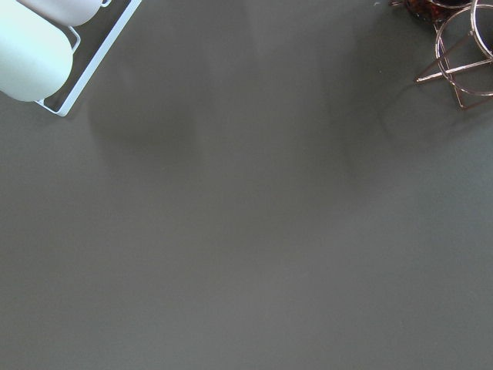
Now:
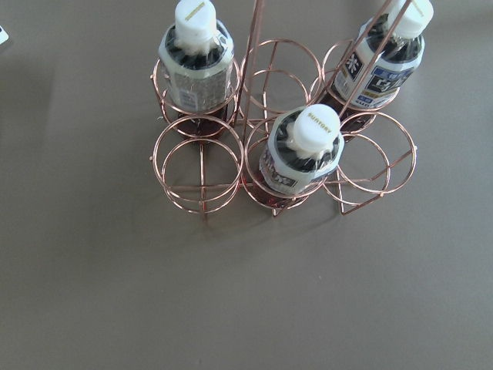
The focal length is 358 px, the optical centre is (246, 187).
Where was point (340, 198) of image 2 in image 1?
out of view
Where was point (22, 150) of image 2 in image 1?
[240, 79]
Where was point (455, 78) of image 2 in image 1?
out of view
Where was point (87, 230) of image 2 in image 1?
[339, 148]
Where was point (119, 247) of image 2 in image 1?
[378, 158]
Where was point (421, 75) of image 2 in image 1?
out of view
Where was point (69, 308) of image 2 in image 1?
[348, 230]
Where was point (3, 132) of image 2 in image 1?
[212, 64]
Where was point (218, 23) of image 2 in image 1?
out of view
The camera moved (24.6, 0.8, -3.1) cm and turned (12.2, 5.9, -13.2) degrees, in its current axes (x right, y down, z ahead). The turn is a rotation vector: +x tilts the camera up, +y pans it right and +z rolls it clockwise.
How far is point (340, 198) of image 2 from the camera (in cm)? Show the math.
In image 1: out of view, so can't triangulate
Estimated depth ≈ 46.6 cm
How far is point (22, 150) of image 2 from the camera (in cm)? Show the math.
In image 1: (240, 79)
Lens distortion: small
With the camera's turn undone = (240, 79) rotated by (-12.2, -5.9, 13.2) degrees = (220, 155)
Shift in x = 220 − 22 = 198 px
Pixels from centre = 220 − 246 = -26 px
Depth = (focal length × move right − pixels from centre × move ahead) ÷ shift = (358 × 24.6 − (-26) × (-3.1)) ÷ 198 = (8806.8 − 80.6) ÷ 198 = 8726.2 ÷ 198 = 44.1 cm
